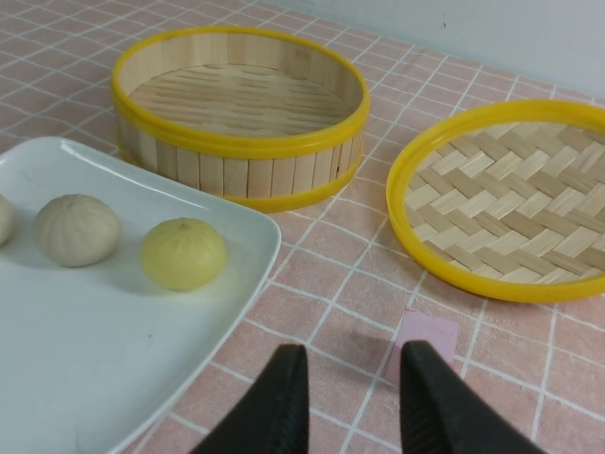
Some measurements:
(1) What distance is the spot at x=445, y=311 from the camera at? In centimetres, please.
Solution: Maybe 39.9 cm.
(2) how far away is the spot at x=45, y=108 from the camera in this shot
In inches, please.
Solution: It's roughly 22.1 in from the lens.
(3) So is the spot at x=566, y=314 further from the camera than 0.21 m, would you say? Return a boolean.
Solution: true
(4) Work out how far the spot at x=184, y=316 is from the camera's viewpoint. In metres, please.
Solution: Its depth is about 0.372 m.
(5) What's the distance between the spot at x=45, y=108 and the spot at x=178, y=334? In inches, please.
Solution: ~12.5 in
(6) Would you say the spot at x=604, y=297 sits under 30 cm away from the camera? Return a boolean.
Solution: false
